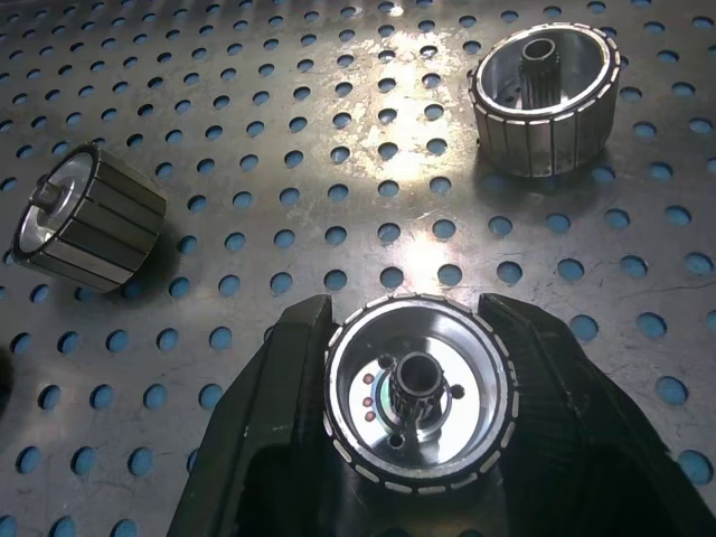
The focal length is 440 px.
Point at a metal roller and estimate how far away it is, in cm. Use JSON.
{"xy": [93, 218], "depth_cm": 12.2}
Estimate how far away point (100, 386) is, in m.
0.126
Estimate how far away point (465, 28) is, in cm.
17.7
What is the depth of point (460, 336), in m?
0.091
